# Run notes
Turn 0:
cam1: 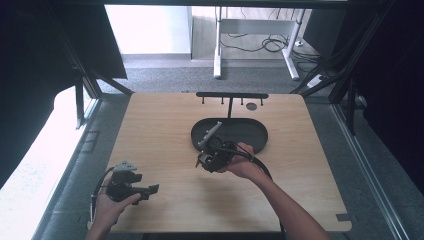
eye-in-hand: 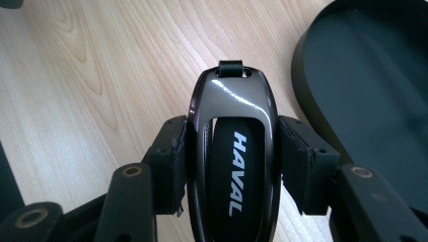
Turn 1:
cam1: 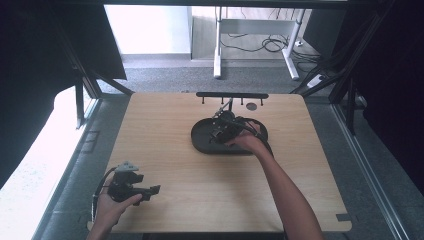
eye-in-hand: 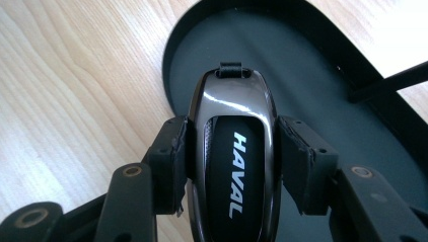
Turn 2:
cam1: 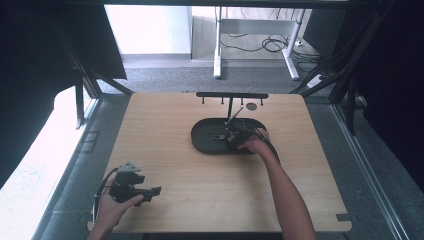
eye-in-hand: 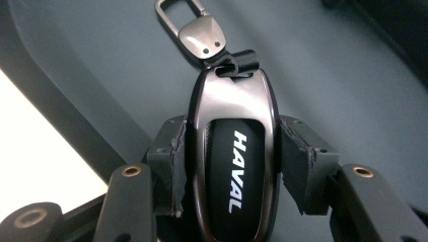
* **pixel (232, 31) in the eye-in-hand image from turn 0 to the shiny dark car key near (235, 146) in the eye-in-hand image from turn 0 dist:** 17.8 centimetres
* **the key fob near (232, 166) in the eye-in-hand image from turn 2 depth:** 8.6 centimetres
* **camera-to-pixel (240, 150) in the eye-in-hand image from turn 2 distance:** 8.6 centimetres
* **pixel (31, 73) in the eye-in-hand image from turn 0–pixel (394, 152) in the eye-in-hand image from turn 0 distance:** 36.1 centimetres
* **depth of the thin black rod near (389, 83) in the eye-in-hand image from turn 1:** 16.5 centimetres
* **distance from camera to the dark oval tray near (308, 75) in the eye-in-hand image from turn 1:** 20.8 centimetres
